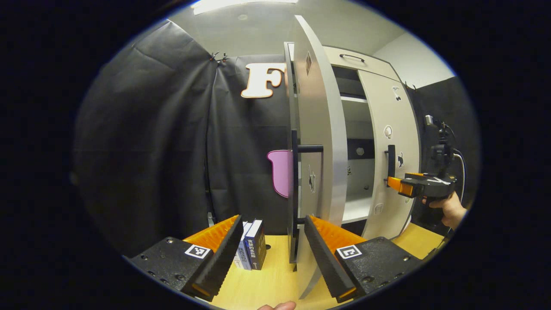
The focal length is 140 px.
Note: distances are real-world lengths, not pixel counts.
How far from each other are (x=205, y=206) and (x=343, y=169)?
0.691 meters

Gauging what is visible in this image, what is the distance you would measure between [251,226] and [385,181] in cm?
52.5

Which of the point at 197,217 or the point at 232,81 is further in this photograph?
the point at 232,81

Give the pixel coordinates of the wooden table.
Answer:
(267, 284)

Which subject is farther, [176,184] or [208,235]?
[176,184]

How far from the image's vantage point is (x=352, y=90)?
1.810 ft

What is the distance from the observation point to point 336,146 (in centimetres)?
10.9

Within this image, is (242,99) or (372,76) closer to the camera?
(372,76)

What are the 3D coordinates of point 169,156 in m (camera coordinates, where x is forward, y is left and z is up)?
(0.409, 0.400, 0.003)

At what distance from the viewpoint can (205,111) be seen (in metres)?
0.591

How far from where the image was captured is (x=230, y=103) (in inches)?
26.32

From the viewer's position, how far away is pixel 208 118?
0.625 meters

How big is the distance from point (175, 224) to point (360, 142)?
38.42 inches

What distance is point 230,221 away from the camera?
12.0 cm

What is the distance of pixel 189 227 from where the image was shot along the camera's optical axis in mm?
469

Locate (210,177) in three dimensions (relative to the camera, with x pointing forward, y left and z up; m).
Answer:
(0.635, 0.328, -0.118)

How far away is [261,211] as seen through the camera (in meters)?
0.701

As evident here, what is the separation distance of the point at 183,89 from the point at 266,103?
427 mm
